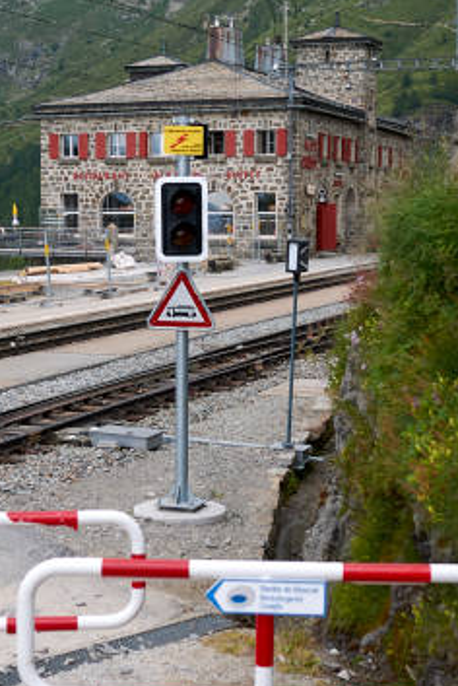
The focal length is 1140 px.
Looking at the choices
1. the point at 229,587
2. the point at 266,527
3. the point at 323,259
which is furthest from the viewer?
the point at 323,259

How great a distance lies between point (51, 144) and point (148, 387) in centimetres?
3558

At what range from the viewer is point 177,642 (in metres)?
6.75

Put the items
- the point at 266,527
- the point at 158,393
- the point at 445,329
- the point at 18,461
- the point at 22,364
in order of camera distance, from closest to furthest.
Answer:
the point at 445,329
the point at 266,527
the point at 18,461
the point at 158,393
the point at 22,364

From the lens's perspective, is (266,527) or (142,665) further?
(266,527)

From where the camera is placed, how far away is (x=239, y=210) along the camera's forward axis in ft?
156

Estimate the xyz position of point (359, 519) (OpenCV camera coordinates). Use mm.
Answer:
(831, 1121, 7274)

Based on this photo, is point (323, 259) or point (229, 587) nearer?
point (229, 587)

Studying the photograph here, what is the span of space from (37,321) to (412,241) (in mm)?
17806

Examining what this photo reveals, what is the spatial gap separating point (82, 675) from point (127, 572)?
207 centimetres

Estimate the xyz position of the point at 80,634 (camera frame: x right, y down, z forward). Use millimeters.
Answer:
(-881, 1727, 6796)

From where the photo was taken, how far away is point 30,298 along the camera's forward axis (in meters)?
31.5

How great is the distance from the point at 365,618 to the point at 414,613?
3.56 ft

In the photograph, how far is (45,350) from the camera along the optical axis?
21.3 m

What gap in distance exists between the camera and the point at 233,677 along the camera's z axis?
619cm

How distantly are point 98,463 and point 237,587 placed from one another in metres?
7.76

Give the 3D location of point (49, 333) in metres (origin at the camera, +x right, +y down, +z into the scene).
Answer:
(-3.70, -0.20, 23.52)

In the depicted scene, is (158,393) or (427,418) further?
(158,393)

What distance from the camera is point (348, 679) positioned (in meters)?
6.14

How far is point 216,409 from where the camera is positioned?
15334 mm

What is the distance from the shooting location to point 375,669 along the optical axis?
20.3 feet

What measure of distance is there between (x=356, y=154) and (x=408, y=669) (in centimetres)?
4950

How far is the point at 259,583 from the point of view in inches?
166
